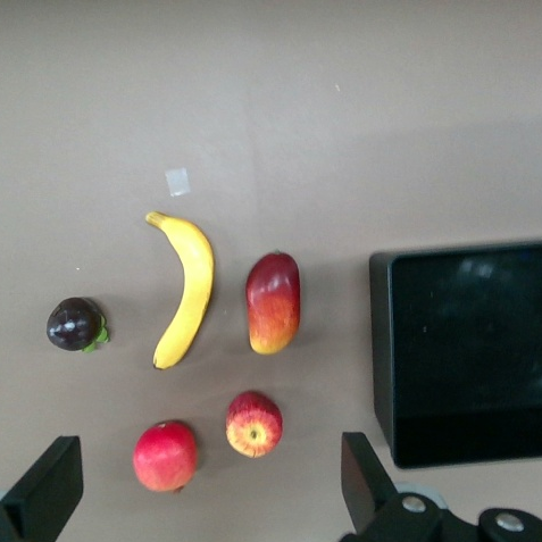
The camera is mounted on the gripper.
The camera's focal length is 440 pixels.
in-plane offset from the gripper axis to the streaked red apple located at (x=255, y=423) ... 2.5 centimeters to the right / 13.6 centimeters down
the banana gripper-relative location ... 4.9 centimeters to the left / 6.9 centimeters up / 35.0 centimeters forward
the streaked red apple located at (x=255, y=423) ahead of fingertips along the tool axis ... 33.5 centimeters
